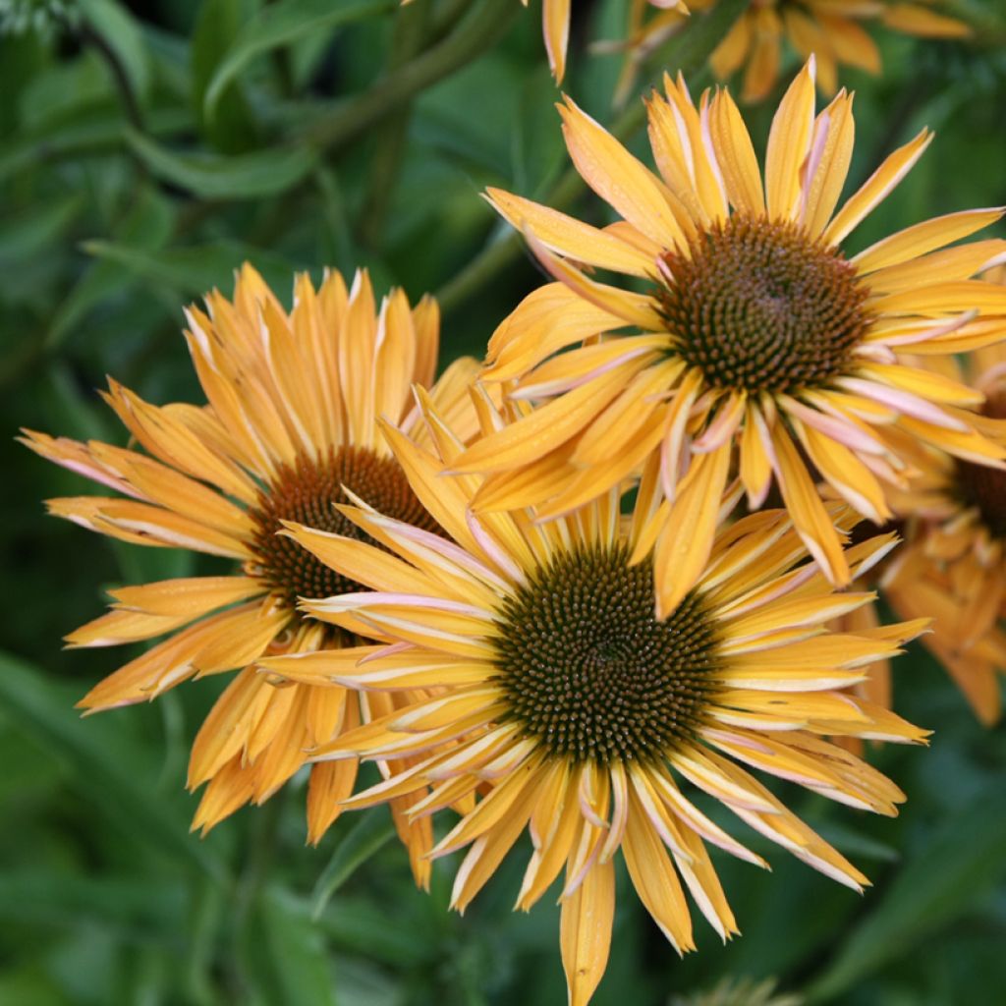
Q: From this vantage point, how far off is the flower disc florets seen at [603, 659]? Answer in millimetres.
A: The flower disc florets seen at [603, 659] sits about 275 mm away.
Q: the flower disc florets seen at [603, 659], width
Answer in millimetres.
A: Just about 31 mm.
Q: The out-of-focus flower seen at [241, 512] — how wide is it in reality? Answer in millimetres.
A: Roughly 80 mm.
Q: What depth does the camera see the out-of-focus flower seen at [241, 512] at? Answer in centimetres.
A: Depth: 28.7 cm.
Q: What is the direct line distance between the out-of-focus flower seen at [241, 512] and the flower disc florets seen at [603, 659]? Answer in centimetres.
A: ~5.7 cm
